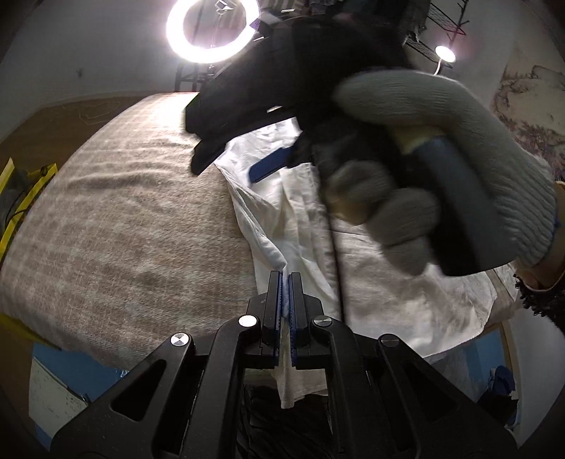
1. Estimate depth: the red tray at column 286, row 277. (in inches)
I can't see the red tray here.
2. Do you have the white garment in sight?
yes
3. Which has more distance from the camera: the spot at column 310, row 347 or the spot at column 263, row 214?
The spot at column 263, row 214 lies farther out.
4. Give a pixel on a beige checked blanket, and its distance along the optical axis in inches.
column 123, row 219, 7 inches
